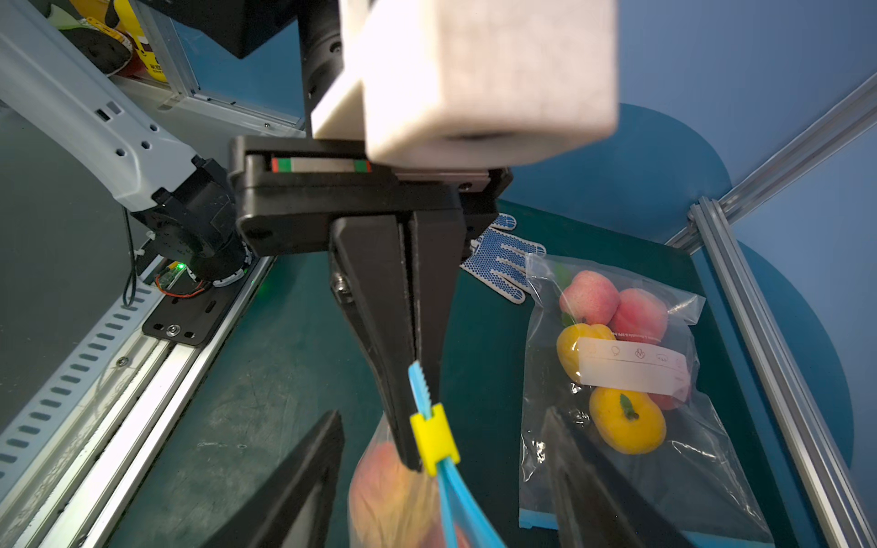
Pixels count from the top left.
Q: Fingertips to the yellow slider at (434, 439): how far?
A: 0.8 centimeters.
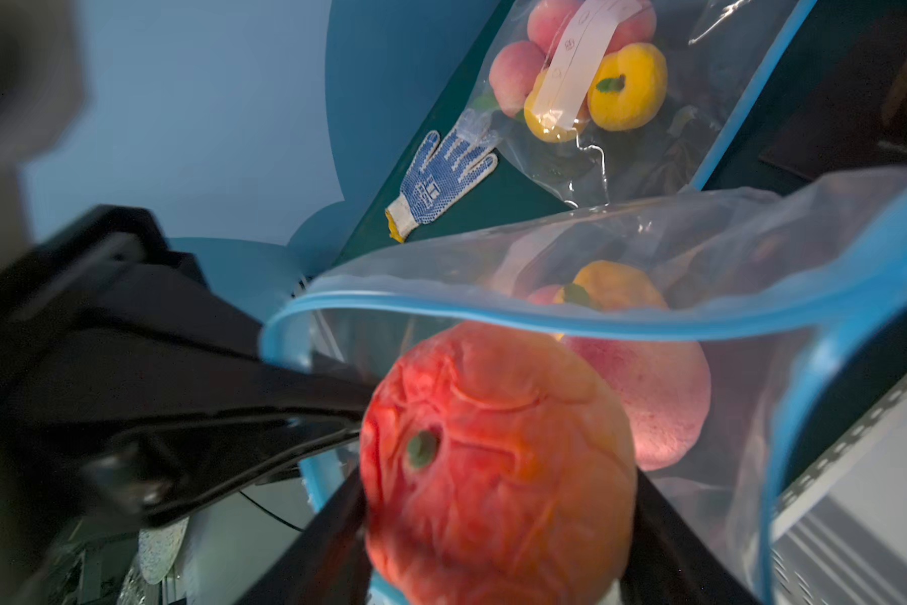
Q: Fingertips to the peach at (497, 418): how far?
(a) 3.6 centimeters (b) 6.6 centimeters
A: a
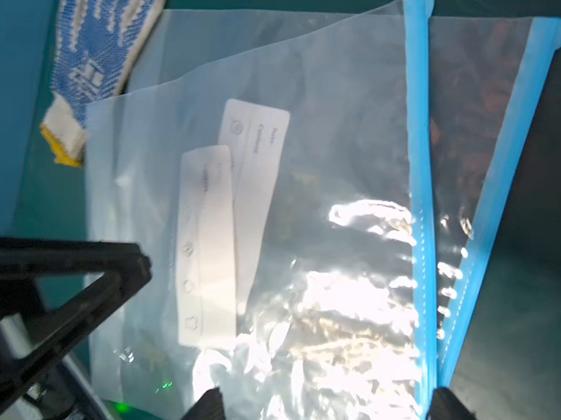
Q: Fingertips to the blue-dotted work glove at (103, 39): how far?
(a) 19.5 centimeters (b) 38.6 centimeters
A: b
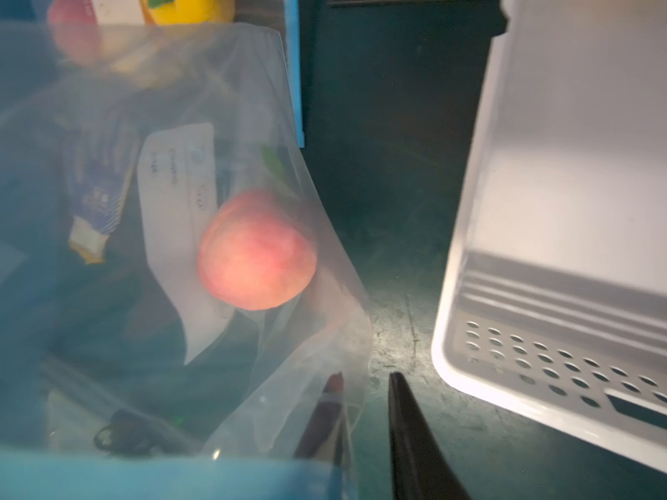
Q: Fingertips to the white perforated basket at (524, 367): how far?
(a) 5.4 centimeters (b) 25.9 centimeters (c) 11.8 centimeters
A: c
